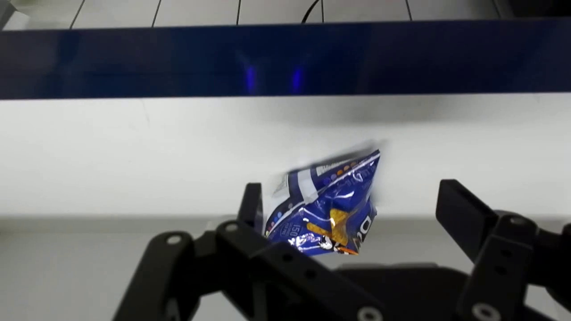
distance the packet @ column 329, row 209 and the spot at pixel column 482, row 243 -> About 20.5 cm.
So how far away from us is the packet @ column 329, row 209 in this picture? -> Roughly 32.7 cm.
Where along the depth axis is the spot at pixel column 498, row 234, counting from the camera? -> It's roughly 10.4 cm from the lens.
I wonder if the spot at pixel column 167, row 201 is further away from the camera than the spot at pixel column 340, row 173. Yes or no? -> yes
Which has the lower depth value, the spot at pixel column 421, row 206 or the spot at pixel column 523, row 41? -> That's the spot at pixel column 523, row 41.
